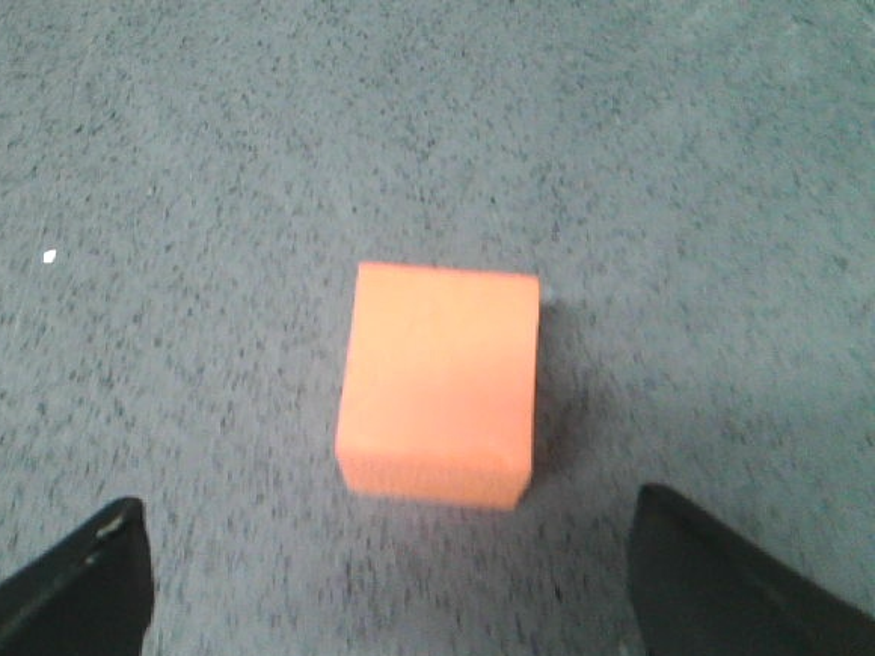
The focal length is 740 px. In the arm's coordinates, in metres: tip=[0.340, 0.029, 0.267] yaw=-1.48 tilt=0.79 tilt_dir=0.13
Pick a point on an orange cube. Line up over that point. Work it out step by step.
Orange cube: at (441, 365)
Going straight down, the gripper lands at: (423, 624)
Offset right in the picture ~ 0.009 m
Offset up in the picture ~ 0.069 m
Picture right, in the arm's axes = (cos(yaw), sin(yaw)) = (cos(-1.48), sin(-1.48)) = (0.091, -0.996)
Picture up, in the arm's axes = (-sin(yaw), cos(yaw)) = (0.996, 0.091)
Move = offset right * picture right + offset up * picture up = 0.009 * (0.091, -0.996) + 0.069 * (0.996, 0.091) = (0.070, -0.003) m
Target = tip + move = (0.340, 0.029) + (0.070, -0.003) = (0.410, 0.026) m
Distance to move = sqrt(0.070**2 + (-0.003)**2) = 0.070 m
Lined up already (within 0.02 m)? 0.070 >= 0.02, so no
